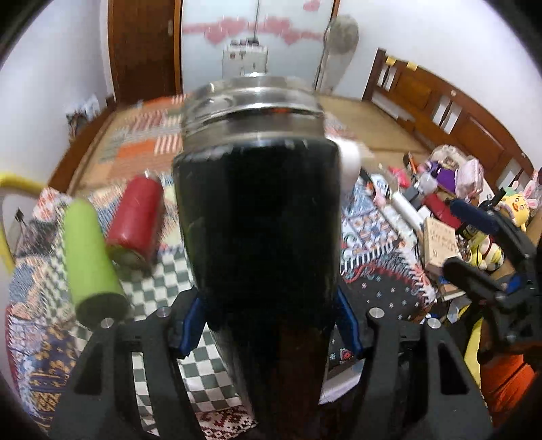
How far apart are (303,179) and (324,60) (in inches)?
89.21

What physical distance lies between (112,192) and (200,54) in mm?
1906

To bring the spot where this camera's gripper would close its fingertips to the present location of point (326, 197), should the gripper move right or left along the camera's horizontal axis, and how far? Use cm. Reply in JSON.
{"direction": "right", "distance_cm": 1.8}

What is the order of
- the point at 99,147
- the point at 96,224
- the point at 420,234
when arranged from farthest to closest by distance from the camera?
the point at 99,147
the point at 420,234
the point at 96,224

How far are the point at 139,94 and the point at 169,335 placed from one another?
9.561 feet

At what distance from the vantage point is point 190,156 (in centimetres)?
6.6

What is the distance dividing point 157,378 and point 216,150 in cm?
7.3

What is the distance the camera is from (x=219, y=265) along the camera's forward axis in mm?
69

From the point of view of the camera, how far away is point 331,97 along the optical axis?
1.314 meters

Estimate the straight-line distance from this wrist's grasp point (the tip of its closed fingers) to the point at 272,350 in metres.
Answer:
0.059

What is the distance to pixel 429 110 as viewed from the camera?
3.002 feet

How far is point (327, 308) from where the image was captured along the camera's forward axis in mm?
80

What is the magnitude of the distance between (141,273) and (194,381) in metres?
0.138

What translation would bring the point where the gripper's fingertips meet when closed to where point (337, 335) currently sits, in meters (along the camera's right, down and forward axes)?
(0.069, 0.087, 0.053)

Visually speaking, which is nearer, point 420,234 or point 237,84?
point 237,84

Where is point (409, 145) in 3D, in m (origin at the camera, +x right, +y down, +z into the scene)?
(0.836, -0.444, 1.007)

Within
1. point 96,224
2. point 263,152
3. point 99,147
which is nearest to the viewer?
point 263,152

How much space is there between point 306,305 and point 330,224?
0.032 m

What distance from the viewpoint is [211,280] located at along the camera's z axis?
73 mm

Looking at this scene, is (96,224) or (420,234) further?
(420,234)

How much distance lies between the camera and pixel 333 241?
0.243ft

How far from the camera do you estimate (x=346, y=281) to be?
231 mm

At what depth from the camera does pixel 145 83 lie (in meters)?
1.803

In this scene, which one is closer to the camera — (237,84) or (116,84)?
(237,84)

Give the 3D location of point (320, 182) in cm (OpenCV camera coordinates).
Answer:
(1.6, -1.1, 6.5)

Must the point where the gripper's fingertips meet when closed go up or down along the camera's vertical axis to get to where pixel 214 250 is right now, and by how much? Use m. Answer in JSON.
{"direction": "up", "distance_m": 0.024}

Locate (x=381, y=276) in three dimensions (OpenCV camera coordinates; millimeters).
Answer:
(146, 76, 240)
